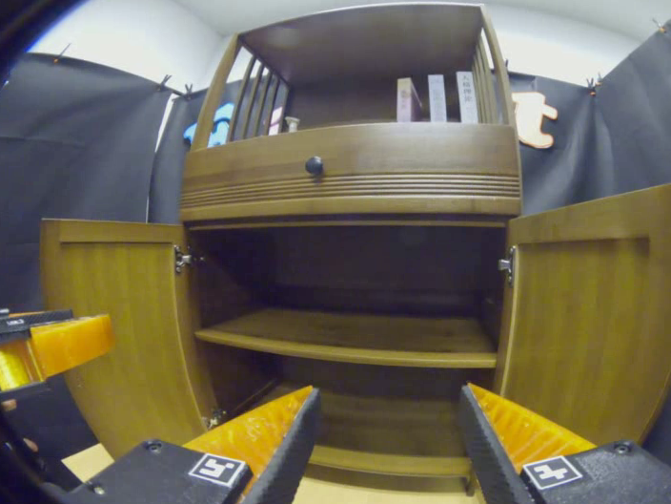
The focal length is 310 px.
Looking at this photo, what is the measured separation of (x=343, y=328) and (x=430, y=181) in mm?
310

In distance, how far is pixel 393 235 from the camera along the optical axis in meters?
0.629

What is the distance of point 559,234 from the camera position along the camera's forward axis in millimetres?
219

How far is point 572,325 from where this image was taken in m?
0.189

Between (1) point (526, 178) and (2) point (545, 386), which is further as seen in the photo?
(1) point (526, 178)

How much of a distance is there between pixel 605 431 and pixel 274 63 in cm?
103.7

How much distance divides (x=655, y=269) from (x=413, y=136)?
1.126 ft

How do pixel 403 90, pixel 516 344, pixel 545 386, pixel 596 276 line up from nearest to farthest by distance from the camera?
1. pixel 596 276
2. pixel 545 386
3. pixel 516 344
4. pixel 403 90

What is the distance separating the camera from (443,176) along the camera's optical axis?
0.361 m

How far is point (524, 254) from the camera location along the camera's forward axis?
0.297 metres

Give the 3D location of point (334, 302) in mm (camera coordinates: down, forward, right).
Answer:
(124, 663, -5)

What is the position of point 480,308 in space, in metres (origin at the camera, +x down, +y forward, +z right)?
(0.123, 0.530, 0.276)

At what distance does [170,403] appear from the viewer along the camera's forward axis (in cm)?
39.6

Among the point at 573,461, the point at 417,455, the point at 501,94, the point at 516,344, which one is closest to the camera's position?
the point at 573,461

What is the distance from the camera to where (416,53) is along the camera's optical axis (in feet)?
2.070

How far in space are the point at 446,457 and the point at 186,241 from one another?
0.642 m

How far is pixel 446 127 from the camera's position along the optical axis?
14.54 inches

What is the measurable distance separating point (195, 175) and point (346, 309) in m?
0.426

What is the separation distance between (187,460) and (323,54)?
0.916 m

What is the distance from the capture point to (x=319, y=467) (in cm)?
51.5

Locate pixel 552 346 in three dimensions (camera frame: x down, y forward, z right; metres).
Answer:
(0.097, 0.218, 0.197)

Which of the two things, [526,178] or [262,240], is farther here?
[526,178]

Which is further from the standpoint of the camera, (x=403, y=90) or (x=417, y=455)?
(x=403, y=90)
